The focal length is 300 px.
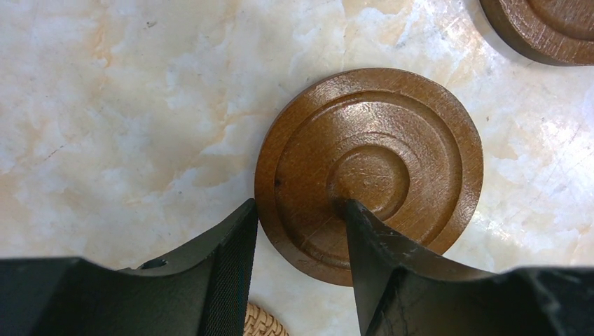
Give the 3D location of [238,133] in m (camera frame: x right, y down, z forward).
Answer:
(-0.030, -0.016, 0.142)

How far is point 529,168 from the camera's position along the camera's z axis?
0.512 ft

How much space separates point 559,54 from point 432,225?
0.093 m

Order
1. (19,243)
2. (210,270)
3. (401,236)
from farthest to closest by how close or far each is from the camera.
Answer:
(19,243)
(401,236)
(210,270)

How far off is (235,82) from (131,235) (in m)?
0.095

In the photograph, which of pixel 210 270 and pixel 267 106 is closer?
pixel 210 270

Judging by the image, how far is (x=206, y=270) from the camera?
0.225 ft

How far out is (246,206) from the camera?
133 mm

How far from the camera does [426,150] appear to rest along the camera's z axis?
0.461 ft

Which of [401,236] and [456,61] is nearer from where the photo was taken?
[401,236]

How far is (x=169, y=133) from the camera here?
5.52 inches

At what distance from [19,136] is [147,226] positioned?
0.069m

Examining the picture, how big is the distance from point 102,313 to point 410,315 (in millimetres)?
56

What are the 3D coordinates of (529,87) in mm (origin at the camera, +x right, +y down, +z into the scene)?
(109, -39, 144)

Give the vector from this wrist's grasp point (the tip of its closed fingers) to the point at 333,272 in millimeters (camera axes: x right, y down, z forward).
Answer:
(16, 35, 7)

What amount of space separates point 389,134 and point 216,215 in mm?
94

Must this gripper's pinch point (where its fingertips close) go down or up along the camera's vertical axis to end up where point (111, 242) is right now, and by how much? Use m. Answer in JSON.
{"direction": "down", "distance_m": 0.019}

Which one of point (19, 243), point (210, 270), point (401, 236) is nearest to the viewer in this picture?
point (210, 270)

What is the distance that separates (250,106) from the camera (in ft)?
0.456

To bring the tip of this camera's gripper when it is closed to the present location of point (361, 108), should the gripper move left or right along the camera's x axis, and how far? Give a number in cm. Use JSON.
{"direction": "right", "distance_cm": 2.7}

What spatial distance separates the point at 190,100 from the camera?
0.137 m

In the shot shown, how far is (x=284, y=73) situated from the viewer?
135mm

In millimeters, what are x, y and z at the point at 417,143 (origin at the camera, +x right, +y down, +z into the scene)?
(53, -12, 140)

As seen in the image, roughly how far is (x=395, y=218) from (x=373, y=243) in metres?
0.061

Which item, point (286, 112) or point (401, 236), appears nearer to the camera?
point (401, 236)

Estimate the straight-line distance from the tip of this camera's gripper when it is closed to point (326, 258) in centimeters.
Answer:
3.0

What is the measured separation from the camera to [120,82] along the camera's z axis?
133 millimetres
